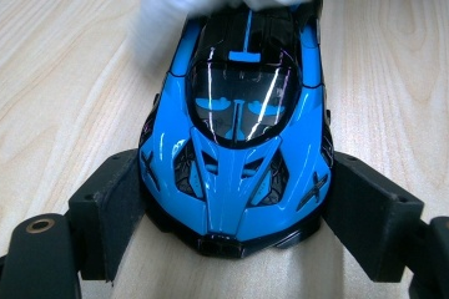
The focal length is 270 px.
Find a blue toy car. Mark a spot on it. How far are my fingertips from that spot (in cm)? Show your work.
Where the fingertips would meet: pixel (228, 167), depth ≈ 11.4 cm
Blue toy car: pixel (236, 151), depth ≈ 8.4 cm
Ahead = object depth − fingertip depth = 8.4 − 11.4 = -3.0 cm
Right of the fingertips ≈ 0.0 cm
Down from the fingertips ≈ -0.7 cm
Total distance = √(ahead² + right² + down²) = √((-3.0)² + 0.0² + (-0.7)²) = 3.1 cm
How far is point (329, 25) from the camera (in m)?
0.16
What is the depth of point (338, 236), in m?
0.08
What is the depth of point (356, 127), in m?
0.12
